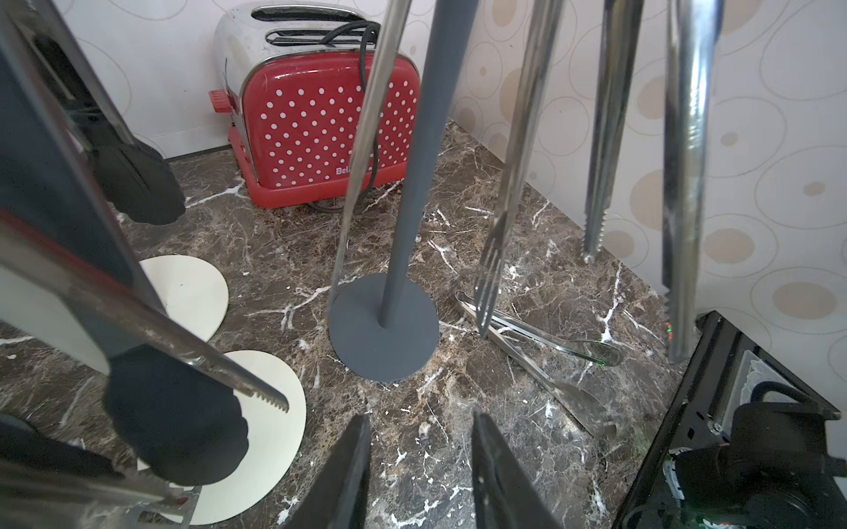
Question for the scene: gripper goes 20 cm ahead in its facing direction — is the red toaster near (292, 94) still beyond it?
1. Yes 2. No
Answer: 1. Yes
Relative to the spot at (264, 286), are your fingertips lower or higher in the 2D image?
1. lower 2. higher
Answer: 1. lower
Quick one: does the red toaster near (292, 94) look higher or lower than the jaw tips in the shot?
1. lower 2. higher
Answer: 2. higher
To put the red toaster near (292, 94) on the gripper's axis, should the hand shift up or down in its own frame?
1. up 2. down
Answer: 1. up
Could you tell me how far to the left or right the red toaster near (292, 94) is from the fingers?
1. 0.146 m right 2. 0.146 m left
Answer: 2. 0.146 m left
